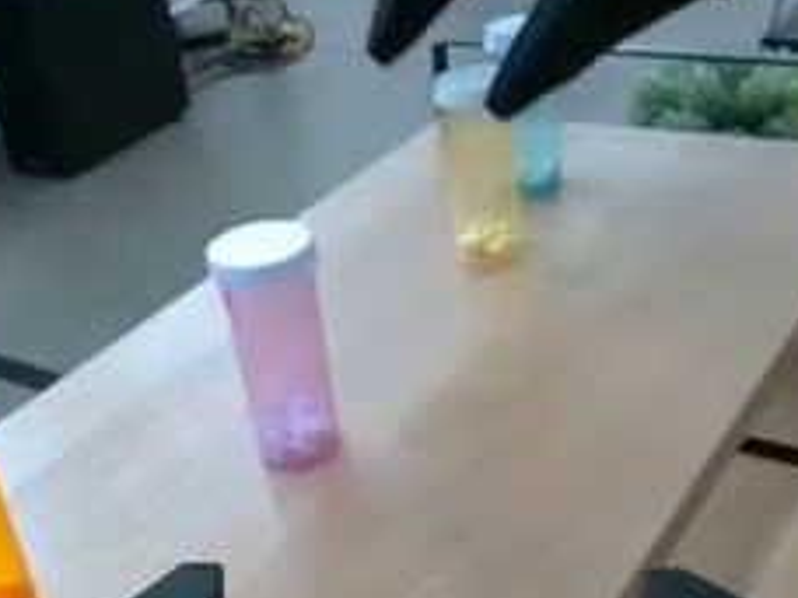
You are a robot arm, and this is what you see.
To carry the yellow bottle at x=470, y=134 over to the pink bottle at x=260, y=257, should the arm head toward the left side of the frame?

yes

Suppose a coordinate system puts the yellow bottle at x=470, y=134 at a higher x than the pink bottle at x=260, y=257. Toward which image side, right or left, does x increase?

right

